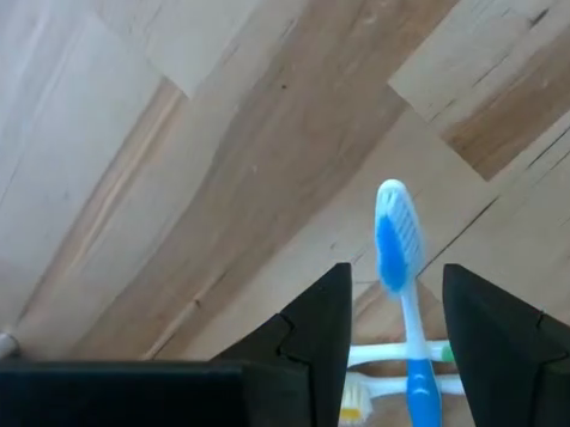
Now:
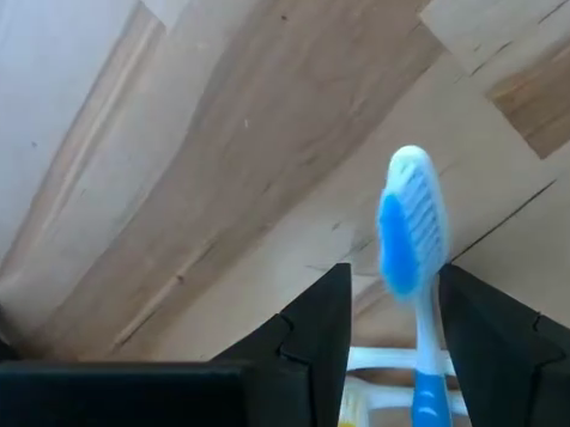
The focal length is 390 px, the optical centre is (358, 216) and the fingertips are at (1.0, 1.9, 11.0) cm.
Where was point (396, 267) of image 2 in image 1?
[390, 269]
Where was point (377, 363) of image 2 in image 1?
[375, 357]
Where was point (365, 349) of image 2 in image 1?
[365, 343]
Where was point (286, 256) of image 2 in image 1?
[292, 274]
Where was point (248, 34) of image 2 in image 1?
[255, 100]
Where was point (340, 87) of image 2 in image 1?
[329, 138]
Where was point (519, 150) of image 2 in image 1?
[469, 176]
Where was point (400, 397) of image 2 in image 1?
[396, 385]
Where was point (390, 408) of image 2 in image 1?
[389, 395]
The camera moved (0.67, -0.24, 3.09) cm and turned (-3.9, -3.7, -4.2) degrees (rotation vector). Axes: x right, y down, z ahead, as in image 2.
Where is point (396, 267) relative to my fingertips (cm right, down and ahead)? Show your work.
In image 1: (390, 269)
Lens distortion: small
Without the rotation = (390, 269) rotated by (3.9, 3.7, 4.2) degrees = (412, 246)
Parallax in y = 246 - 267 = -21 px
Pixels from centre = 246 - 216 = 30 px
Depth = (focal length * move down - pixels from centre * move ahead) / parallax = (390 * (-0.24) - 30 * 3.09) / (-21) = (-93.6 - 92.7) / (-21) = -186.3 / (-21) = 8.9 cm
Right of the camera = (x - centre x) * depth / focal length = (396 - 358) * 8.9 / 390 = 0.9 cm
Down from the camera = (y - centre y) * depth / focal length = (267 - 216) * 8.9 / 390 = 1.2 cm
Offset = (right, down, depth) - fingertips = (0.9, 1.2, 8.9) - (1.0, 1.9, 11.0) = (-0.1, -0.7, -2.1) cm
Would closing now pinch that exact spot? maybe
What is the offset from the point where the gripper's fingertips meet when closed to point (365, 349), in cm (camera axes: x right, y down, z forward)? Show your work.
In image 1: (365, 343)
Lens distortion: small
Without the rotation = (365, 343) rotated by (3.9, 3.7, 4.2) degrees = (382, 316)
Parallax in y = 316 - 349 = -33 px
Pixels from centre = 316 - 216 = 100 px
Depth = (focal length * move down - pixels from centre * move ahead) / parallax = (390 * (-0.24) - 100 * 3.09) / (-33) = (-93.6 - 309) / (-33) = -402.6 / (-33) = 12.2 cm
Right of the camera = (x - centre x) * depth / focal length = (365 - 358) * 12.2 / 390 = 0.2 cm
Down from the camera = (y - centre y) * depth / focal length = (349 - 216) * 12.2 / 390 = 4.2 cm
Offset = (right, down, depth) - fingertips = (0.2, 4.2, 12.2) - (1.0, 1.9, 11.0) = (-0.8, 2.3, 1.2) cm
Would closing now pinch that exact spot? no
